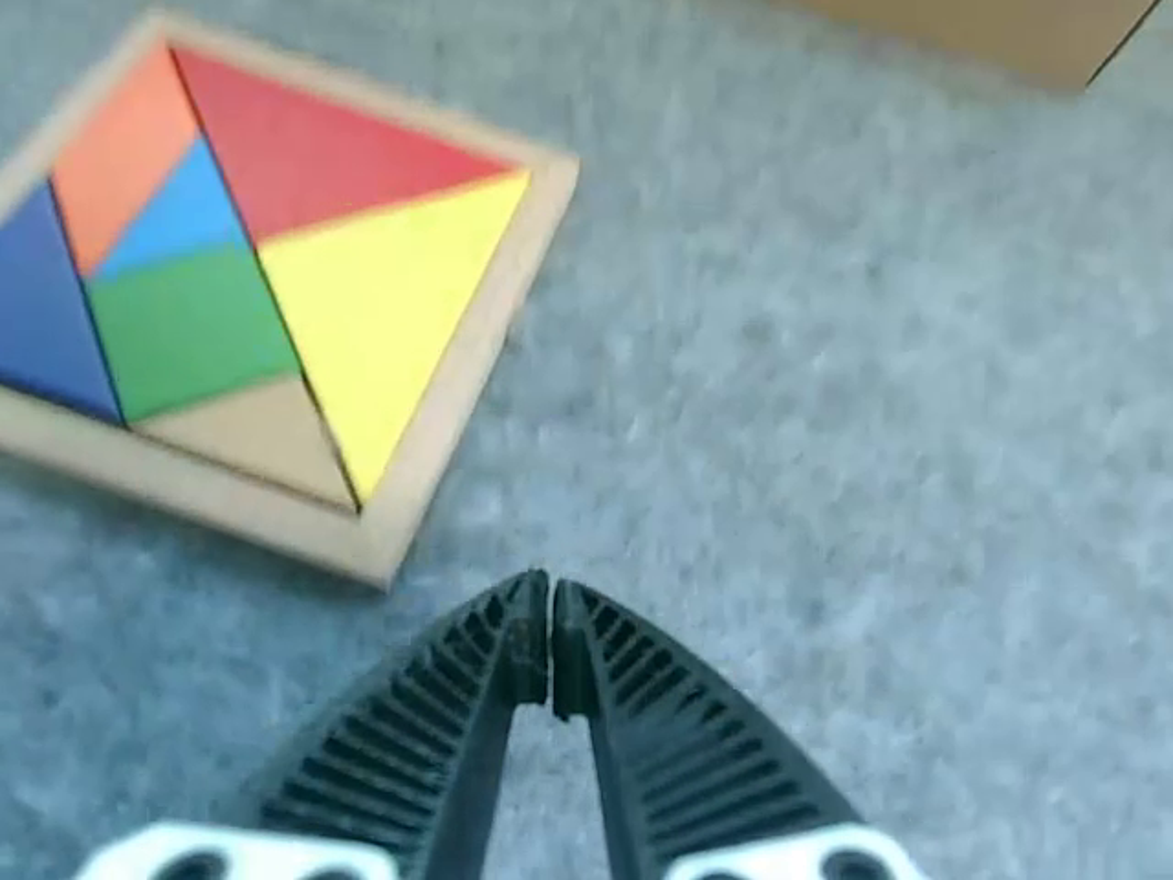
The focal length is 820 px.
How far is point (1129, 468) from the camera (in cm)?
21.1
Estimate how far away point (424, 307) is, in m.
0.189
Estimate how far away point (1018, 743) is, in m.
0.175
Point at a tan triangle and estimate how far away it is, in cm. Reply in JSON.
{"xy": [263, 429], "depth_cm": 17.1}
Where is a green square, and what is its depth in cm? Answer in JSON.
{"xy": [189, 325], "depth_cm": 17.7}
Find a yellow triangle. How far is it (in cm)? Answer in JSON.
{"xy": [376, 285], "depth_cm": 18.9}
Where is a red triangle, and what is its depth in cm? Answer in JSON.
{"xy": [303, 160], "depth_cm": 20.1}
